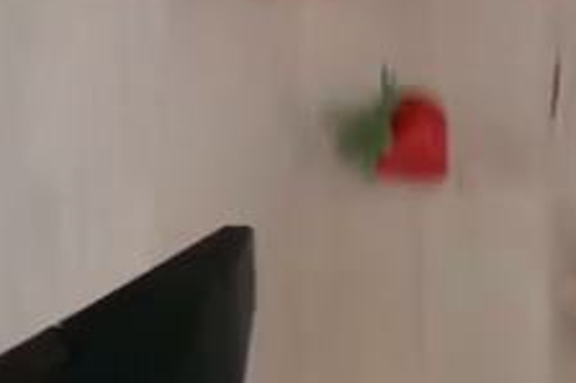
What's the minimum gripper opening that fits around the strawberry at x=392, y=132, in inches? 1.5 in.
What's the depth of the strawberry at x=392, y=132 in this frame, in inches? 11.2 in.
